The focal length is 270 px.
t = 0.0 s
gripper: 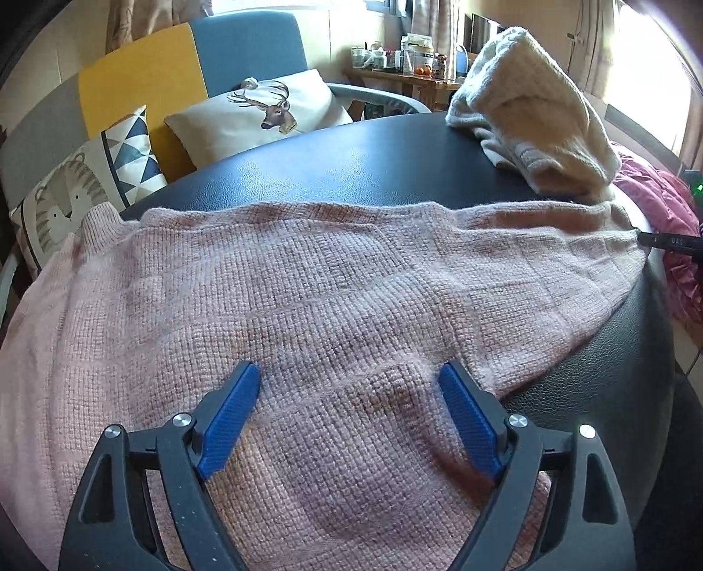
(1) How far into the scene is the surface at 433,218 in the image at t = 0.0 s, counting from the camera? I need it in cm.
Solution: around 18.6 cm
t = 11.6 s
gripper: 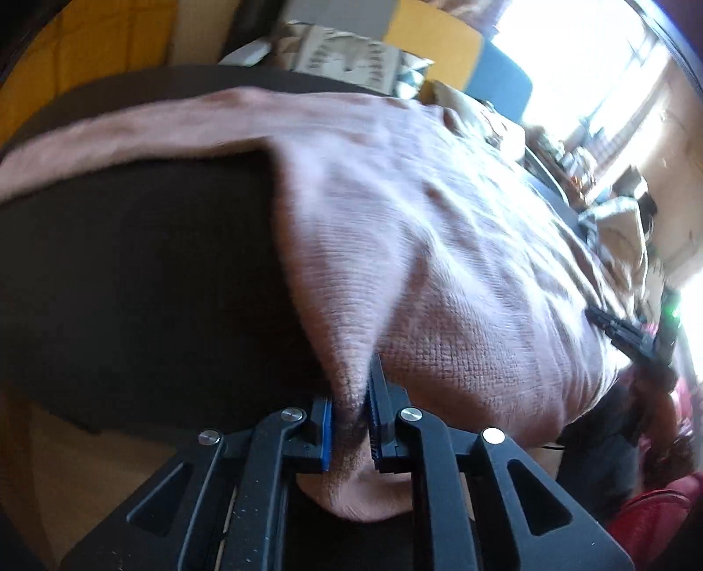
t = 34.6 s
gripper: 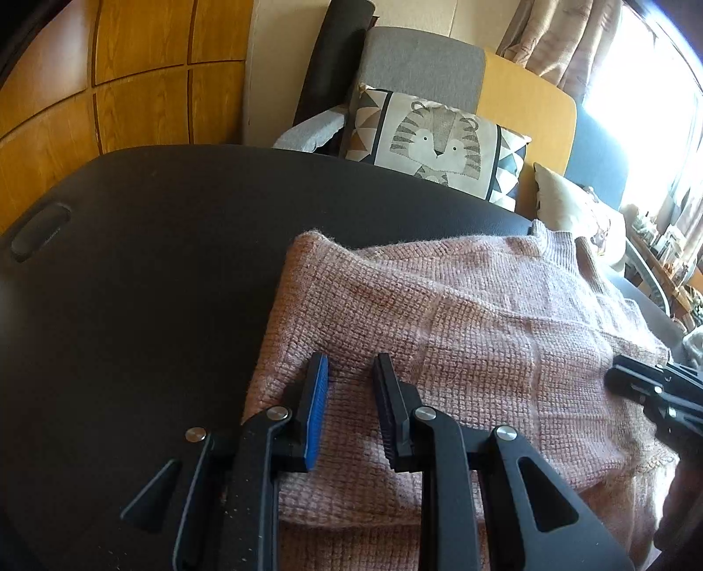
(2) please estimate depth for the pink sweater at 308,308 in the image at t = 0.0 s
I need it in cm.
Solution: around 13.5 cm
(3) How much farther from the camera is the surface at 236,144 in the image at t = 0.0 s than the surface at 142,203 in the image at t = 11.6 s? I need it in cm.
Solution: 41.5 cm
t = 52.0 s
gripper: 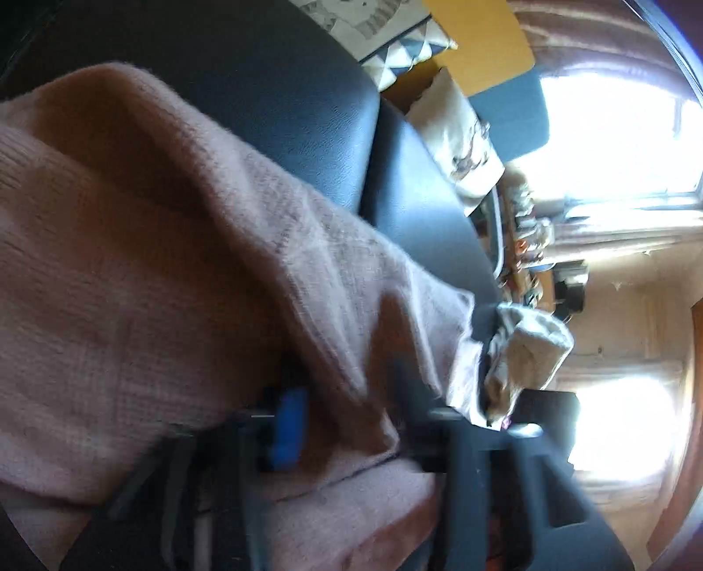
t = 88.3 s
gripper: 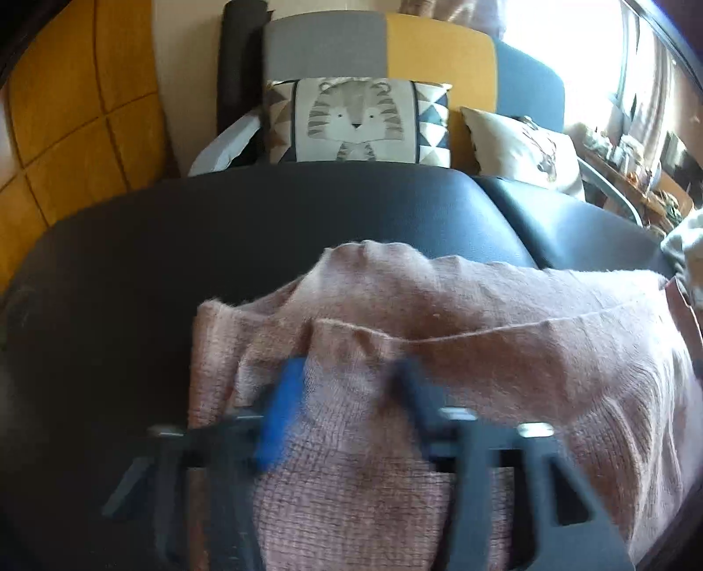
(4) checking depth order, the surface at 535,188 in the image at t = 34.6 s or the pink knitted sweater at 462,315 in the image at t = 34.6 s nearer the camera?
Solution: the pink knitted sweater at 462,315 in the image at t = 34.6 s
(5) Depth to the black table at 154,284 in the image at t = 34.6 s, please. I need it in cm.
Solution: around 15.7 cm
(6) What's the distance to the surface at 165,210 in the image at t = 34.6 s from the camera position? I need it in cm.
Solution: around 21.6 cm
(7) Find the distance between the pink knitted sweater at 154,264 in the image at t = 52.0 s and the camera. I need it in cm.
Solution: around 8.4 cm
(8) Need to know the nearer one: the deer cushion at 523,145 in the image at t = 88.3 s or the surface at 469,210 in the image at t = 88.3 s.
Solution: the surface at 469,210 in the image at t = 88.3 s
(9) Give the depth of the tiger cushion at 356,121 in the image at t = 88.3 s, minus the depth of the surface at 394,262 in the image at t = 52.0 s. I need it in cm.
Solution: 44.4 cm
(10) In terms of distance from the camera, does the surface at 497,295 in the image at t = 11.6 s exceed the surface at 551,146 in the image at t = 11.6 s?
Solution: no
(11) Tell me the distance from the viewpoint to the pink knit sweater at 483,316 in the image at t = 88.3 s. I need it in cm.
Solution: around 11.5 cm
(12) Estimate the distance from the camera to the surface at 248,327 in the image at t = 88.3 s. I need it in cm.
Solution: around 12.0 cm
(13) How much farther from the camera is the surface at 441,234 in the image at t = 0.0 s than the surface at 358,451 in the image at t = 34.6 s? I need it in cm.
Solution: 7.8 cm
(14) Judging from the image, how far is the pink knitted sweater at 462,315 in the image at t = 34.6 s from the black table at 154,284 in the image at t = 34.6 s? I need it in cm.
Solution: around 20.2 cm
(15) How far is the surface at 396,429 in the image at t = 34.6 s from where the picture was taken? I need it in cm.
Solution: around 7.5 cm
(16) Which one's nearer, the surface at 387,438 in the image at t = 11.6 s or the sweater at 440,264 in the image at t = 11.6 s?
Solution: the surface at 387,438 in the image at t = 11.6 s
